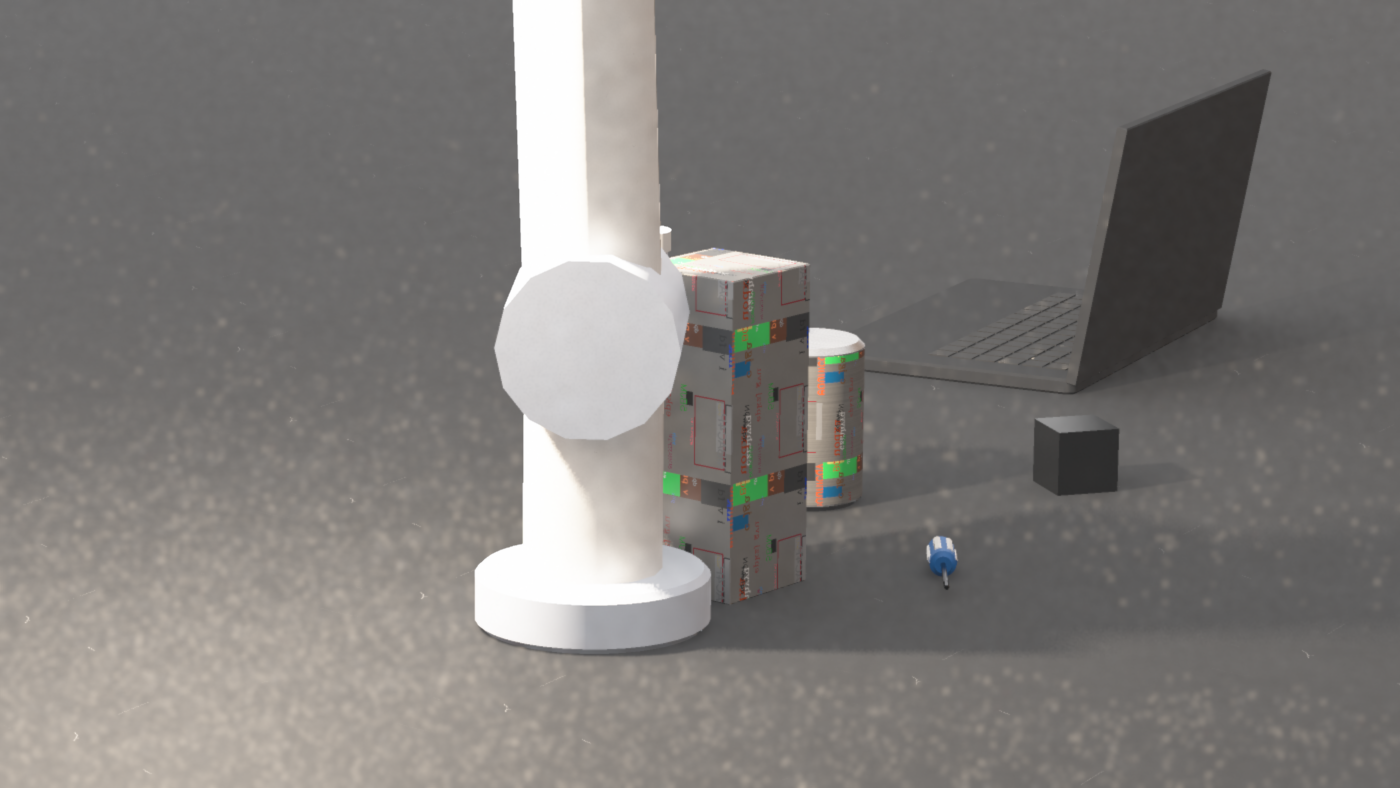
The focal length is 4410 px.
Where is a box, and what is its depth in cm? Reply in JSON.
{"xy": [740, 423], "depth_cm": 267.3}
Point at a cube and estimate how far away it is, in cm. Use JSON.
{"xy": [1076, 455], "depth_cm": 296.3}
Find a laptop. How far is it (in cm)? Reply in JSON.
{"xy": [1131, 269], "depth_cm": 329.8}
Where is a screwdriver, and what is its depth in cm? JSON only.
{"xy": [942, 558], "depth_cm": 275.3}
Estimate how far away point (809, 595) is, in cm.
271.6
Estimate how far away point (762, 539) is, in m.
2.708
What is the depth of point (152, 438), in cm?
310.1
